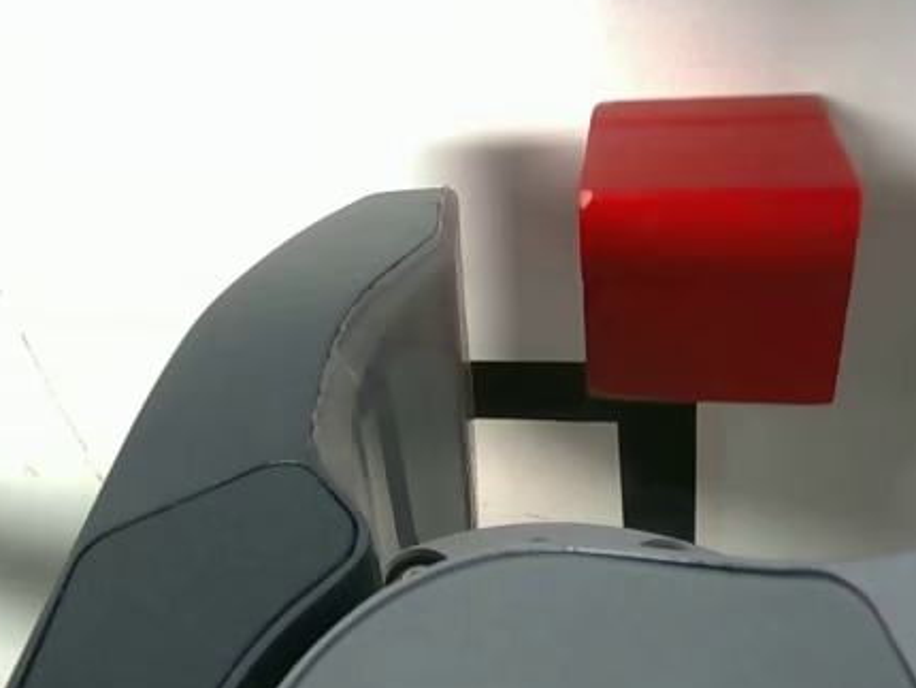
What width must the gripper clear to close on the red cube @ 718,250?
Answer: about 40 millimetres
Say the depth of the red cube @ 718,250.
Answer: about 124 millimetres
